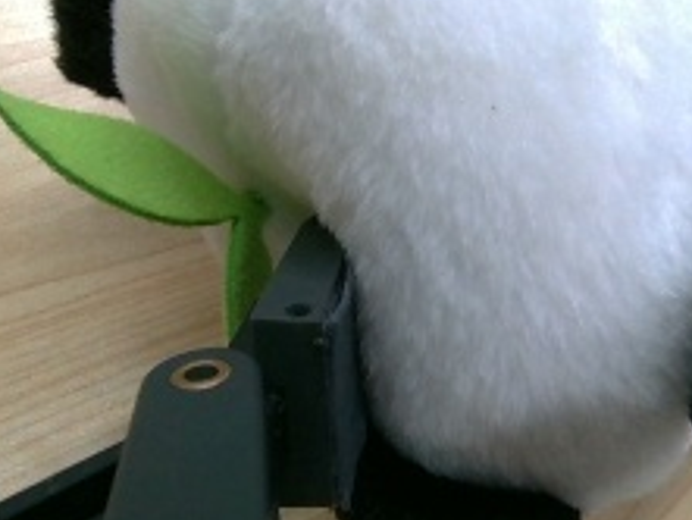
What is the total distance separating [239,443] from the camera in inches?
2.47

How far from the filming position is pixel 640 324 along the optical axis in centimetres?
7.4

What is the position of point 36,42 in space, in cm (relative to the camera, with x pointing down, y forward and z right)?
(-5.9, 19.7, -8.3)

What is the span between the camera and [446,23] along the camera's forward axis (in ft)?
0.284

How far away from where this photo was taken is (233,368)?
74 mm

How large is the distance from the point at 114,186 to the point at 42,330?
0.210 feet

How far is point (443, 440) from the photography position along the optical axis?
0.082 metres

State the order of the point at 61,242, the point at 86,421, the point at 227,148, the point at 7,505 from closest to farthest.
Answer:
the point at 7,505 → the point at 227,148 → the point at 86,421 → the point at 61,242

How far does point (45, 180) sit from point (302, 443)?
0.400 feet

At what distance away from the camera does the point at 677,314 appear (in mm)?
75

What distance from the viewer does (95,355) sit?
0.149 m

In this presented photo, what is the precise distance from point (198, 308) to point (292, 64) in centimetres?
8.6

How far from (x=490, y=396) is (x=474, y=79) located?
0.131 feet

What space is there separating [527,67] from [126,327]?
0.105 meters

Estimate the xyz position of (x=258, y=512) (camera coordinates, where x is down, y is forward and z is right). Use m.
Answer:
(0.020, 0.055, -0.007)

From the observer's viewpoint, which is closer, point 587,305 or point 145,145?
point 587,305

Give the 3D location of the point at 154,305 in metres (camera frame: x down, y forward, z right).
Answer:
(0.010, 0.157, -0.041)

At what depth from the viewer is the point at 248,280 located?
109 millimetres

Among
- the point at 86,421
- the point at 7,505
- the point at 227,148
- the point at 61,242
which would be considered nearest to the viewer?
the point at 7,505

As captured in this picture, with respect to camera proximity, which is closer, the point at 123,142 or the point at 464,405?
the point at 464,405

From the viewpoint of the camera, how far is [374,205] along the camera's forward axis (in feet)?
0.269

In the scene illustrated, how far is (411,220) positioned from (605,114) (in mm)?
29

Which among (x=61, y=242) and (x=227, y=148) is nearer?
(x=227, y=148)
